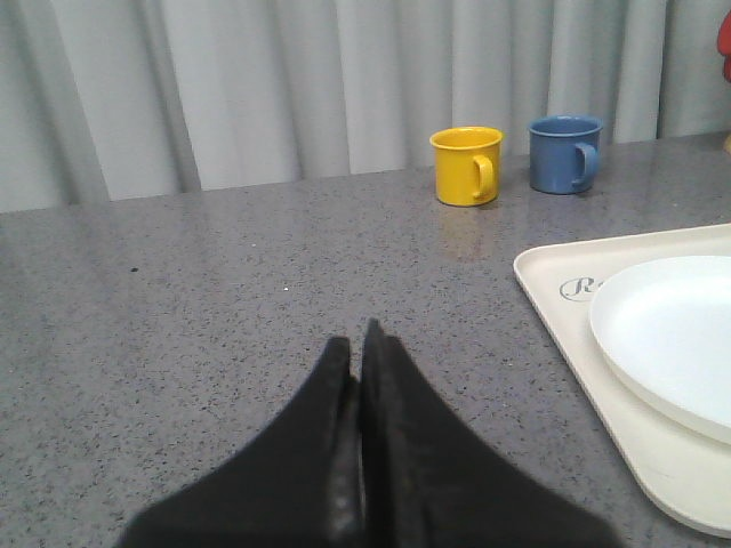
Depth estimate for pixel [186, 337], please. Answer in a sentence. From where the picture was taken, pixel [186, 337] is about 17.1 in away.
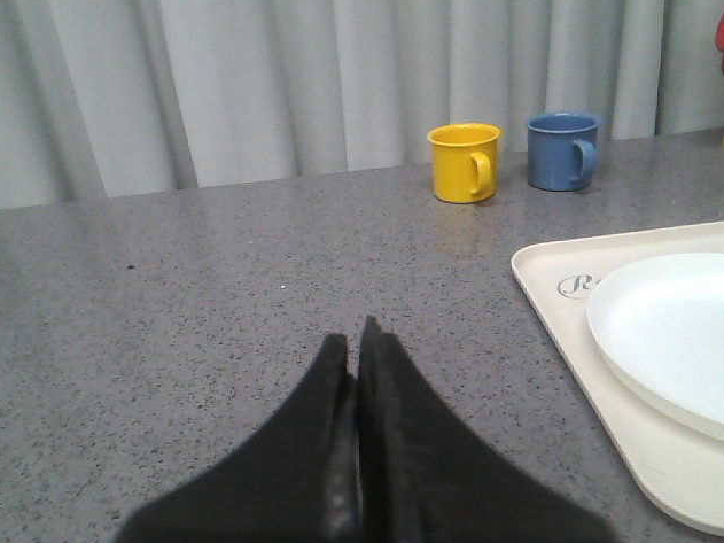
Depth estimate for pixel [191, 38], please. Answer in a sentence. From where the picture was taken, pixel [191, 38] is about 25.6 in away.
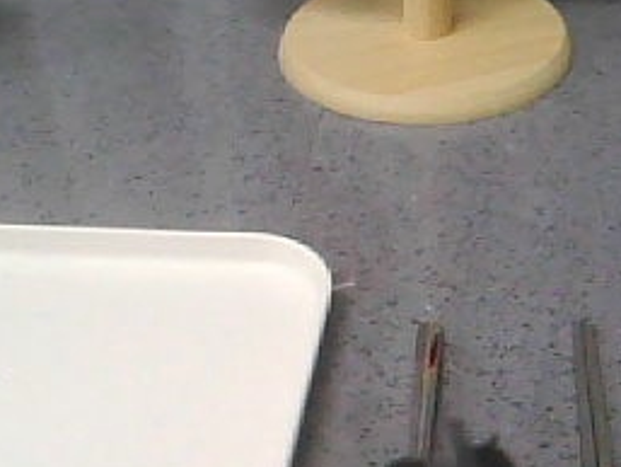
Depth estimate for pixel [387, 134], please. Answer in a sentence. From where the picture was taken, pixel [387, 134] is about 21.4 in away.
